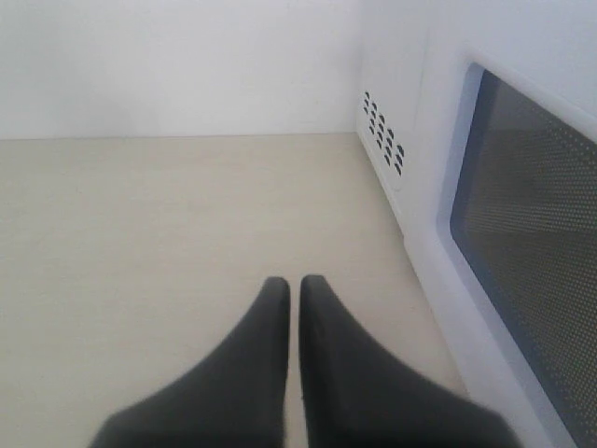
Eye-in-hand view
Query: How far is point <16, 119> from me, looking through this camera in inches?
Result: 24.9 in
Query: What's the range from the camera to point <350, 323> in inches?
Result: 3.5 in
Query: How far back from the lens is point <64, 91> in inches?
Result: 24.1 in
Query: How far are point <64, 91> and point <235, 242> from each other in inches?
Result: 13.6 in
